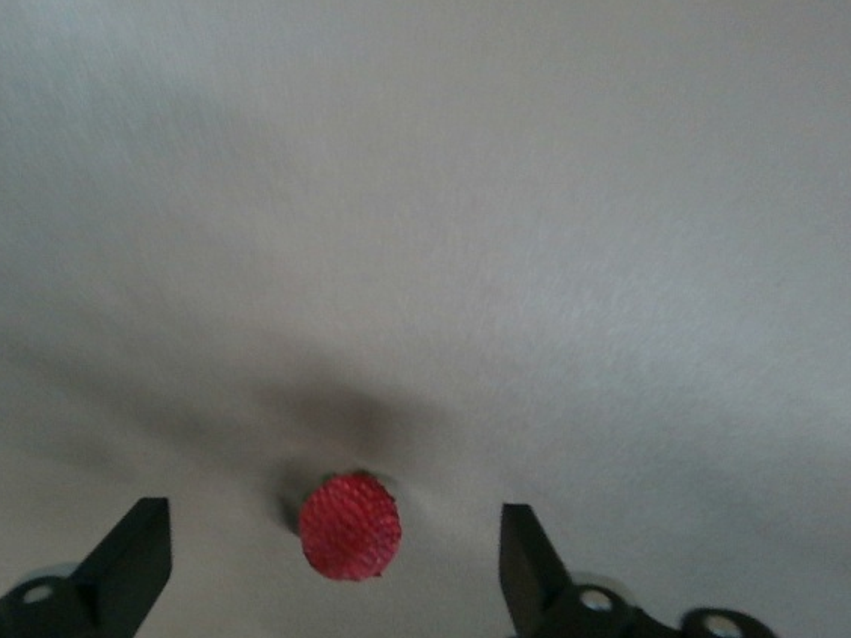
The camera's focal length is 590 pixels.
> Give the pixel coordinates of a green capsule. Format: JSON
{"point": null}
